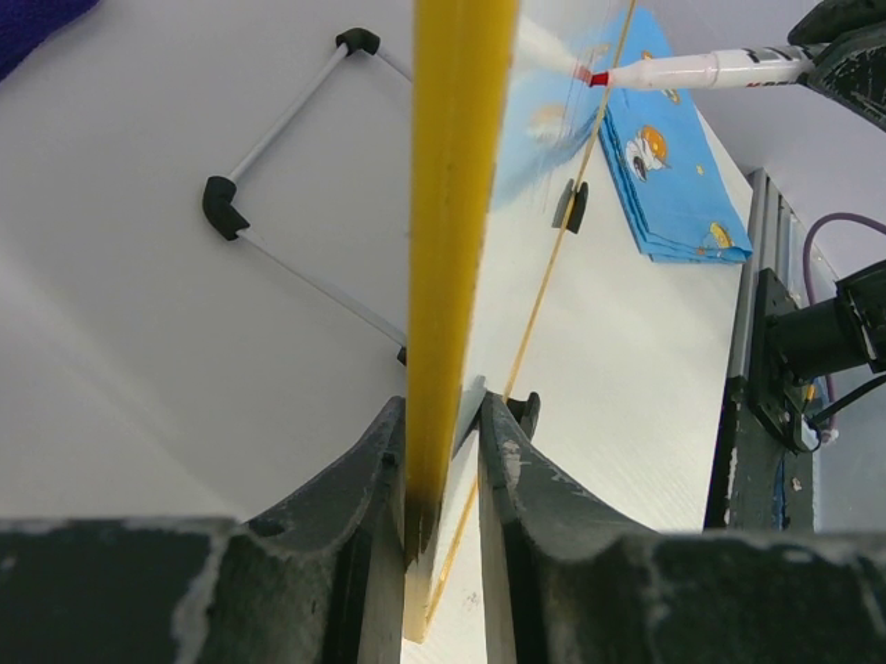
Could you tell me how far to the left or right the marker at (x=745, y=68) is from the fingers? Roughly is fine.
right: 83 mm

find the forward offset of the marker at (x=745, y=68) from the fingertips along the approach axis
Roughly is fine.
79 mm

